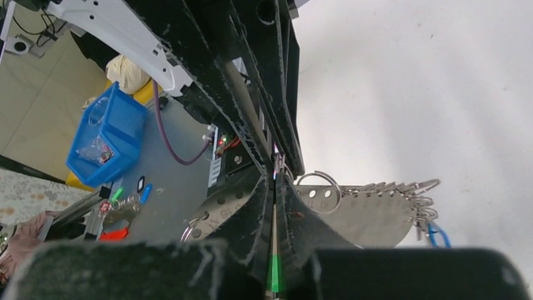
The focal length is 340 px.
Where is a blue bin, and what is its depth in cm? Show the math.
Location: (114, 116)
Endpoints: (74, 172), (141, 105)
Size in pixels = sqrt((141 - 74)^2 + (172 - 105)^2) = 95 px
Physical size: about 24.3 cm
Depth = focal length * physical size / size in pixels = 340 * 24.3 / 95 = 87.0 cm
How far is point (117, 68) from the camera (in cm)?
234.8
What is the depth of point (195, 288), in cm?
3.1
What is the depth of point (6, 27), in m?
0.67
